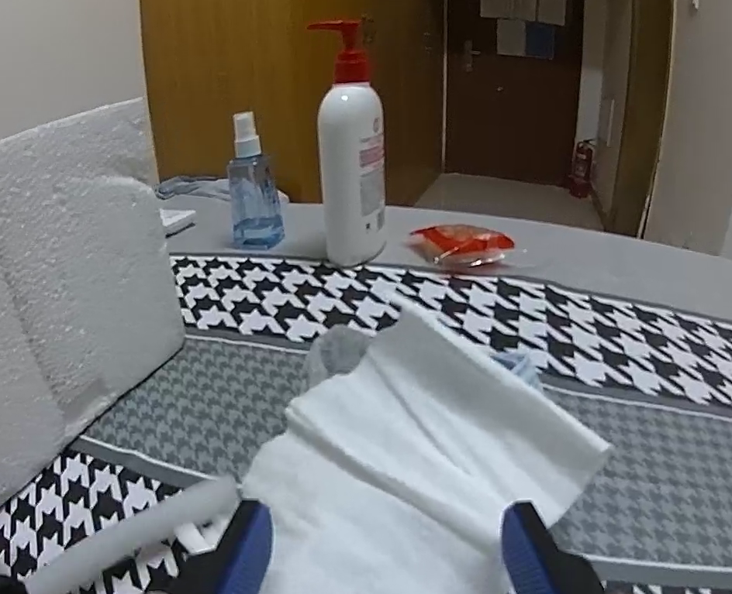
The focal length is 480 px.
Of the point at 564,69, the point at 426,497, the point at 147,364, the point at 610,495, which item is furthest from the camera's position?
the point at 564,69

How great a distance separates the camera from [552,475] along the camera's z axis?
0.471 feet

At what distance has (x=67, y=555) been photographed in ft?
0.46

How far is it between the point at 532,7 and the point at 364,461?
12.698 feet

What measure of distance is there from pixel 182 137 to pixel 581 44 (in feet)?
9.86

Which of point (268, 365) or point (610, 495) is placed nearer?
point (610, 495)

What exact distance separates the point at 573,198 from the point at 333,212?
133.59 inches

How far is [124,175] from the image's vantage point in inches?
8.95

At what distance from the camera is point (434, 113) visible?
3320 millimetres

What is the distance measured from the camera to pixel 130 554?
157mm

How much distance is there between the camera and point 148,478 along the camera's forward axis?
0.20 m

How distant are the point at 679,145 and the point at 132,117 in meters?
1.80

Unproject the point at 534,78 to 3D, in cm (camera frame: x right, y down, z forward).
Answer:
(125.7, -175.4, 326.2)

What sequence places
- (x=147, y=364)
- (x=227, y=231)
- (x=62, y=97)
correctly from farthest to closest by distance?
(x=62, y=97) → (x=227, y=231) → (x=147, y=364)

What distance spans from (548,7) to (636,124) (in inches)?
57.76

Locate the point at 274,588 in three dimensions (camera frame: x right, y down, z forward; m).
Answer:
(-0.028, 0.084, 0.119)

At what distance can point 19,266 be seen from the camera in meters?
0.18

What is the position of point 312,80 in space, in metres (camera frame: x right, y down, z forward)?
(-0.179, -0.733, 1.474)

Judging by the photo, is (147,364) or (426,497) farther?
(147,364)

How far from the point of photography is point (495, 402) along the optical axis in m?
0.16

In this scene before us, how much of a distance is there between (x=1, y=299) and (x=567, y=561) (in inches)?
9.22

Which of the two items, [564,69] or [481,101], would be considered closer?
[564,69]

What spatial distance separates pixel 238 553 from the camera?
87mm
